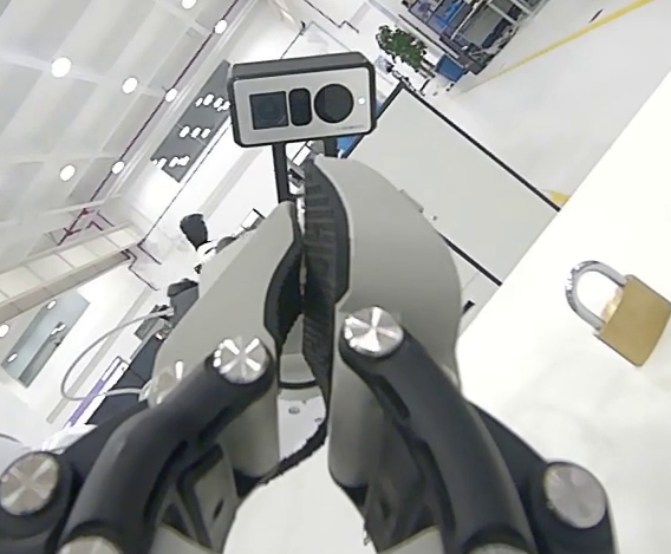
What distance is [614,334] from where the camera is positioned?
0.358m

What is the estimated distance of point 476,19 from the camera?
6.015m

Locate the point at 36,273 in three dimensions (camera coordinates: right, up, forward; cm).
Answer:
(-337.4, 1.6, 605.7)

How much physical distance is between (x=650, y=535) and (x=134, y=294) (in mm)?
6506

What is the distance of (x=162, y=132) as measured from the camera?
6343mm

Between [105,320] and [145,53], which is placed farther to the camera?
[105,320]

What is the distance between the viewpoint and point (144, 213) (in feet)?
21.034

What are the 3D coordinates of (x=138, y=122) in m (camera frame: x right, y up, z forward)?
(-2.309, 1.832, 6.314)

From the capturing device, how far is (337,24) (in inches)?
247.71

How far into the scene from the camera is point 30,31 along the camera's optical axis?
4096mm

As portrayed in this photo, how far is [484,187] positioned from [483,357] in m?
1.746

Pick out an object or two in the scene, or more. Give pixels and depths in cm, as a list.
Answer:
- lock (626, 312): 36.0 cm

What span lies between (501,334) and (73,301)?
6.524 metres

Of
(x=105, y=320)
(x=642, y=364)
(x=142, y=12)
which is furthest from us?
(x=105, y=320)

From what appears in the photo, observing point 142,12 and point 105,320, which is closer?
point 142,12

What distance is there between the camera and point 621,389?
0.363 meters

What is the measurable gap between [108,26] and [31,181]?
188.1 centimetres

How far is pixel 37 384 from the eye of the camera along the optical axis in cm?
624.6
